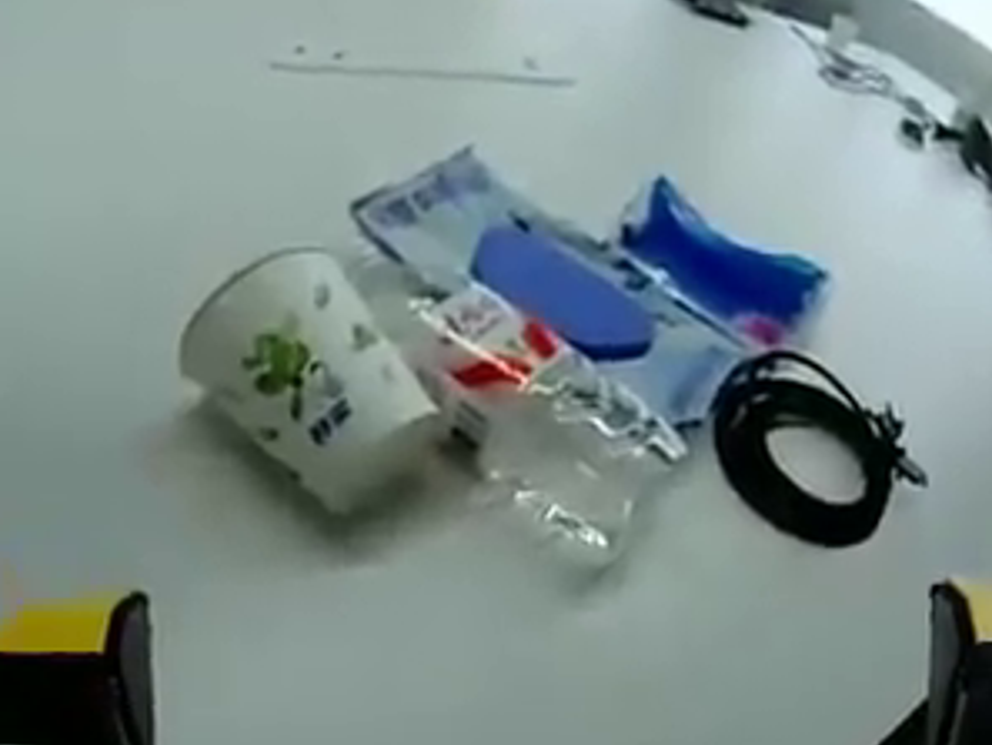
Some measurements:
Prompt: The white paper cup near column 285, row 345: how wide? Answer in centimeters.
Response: I'd put it at 6 cm.

